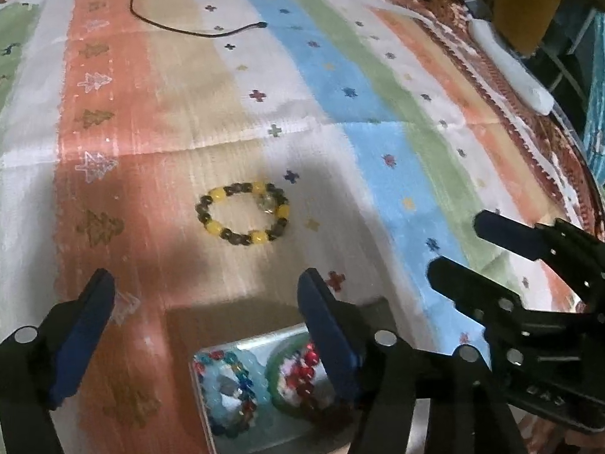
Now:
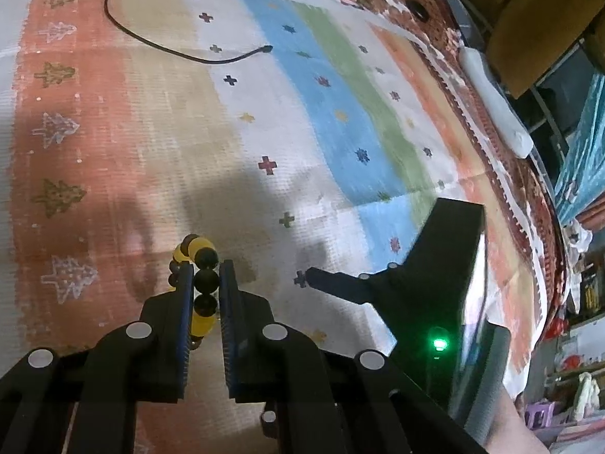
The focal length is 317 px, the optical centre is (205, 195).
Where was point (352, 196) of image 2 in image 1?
[337, 117]
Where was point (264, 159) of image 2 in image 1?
[255, 91]
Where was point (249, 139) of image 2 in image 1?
[242, 80]
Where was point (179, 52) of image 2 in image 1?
[188, 31]
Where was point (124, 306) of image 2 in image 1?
[136, 183]
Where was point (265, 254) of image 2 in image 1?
[255, 153]
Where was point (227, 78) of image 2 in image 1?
[227, 45]
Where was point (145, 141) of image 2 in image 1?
[160, 84]
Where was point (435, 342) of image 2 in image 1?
moved
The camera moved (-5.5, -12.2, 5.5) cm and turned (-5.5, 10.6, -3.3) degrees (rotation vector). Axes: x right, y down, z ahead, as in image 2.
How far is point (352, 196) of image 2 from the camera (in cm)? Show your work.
Match in image 1: (337, 117)
Lens distortion: too large to triangulate
Estimated depth ≈ 31.5 cm
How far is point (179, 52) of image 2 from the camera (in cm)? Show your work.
Match in image 1: (188, 31)
Lens distortion: too large to triangulate
Estimated depth ≈ 33.1 cm
